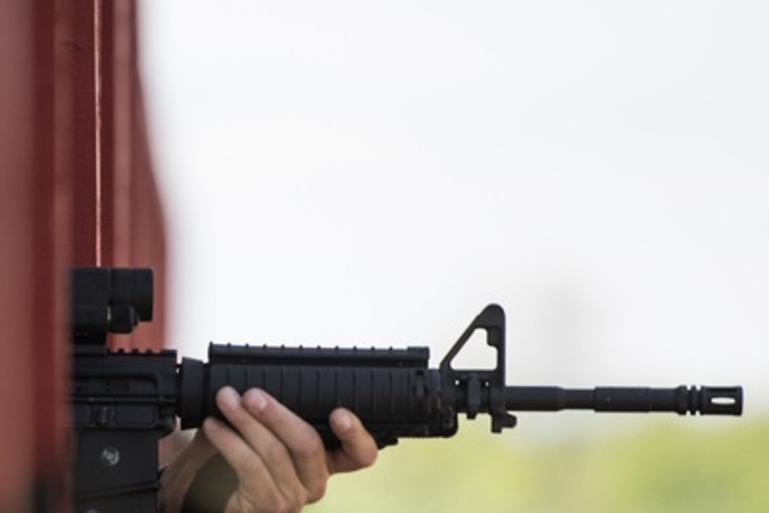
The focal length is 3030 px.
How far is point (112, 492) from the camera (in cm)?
217.5
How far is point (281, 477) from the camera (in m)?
2.23
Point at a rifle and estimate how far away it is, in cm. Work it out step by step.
Pixel: (300, 383)
Endpoints: (75, 429), (739, 389)
Span in pixels = sqrt((739 - 75)^2 + (429 - 389)^2) = 665 px
Real span ≈ 48.8 cm
Distance from the camera = focal length * real span / span in pixels = 3030 * 48.8 / 665 = 222.4 cm
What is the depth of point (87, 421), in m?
2.22
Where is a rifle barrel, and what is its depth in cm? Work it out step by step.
Pixel: (629, 400)
Endpoints: (508, 398), (741, 402)
Span in pixels = sqrt((741 - 508)^2 + (402 - 398)^2) = 233 px
Real span ≈ 19.3 cm
Distance from the camera = focal length * real span / span in pixels = 3030 * 19.3 / 233 = 251.0 cm
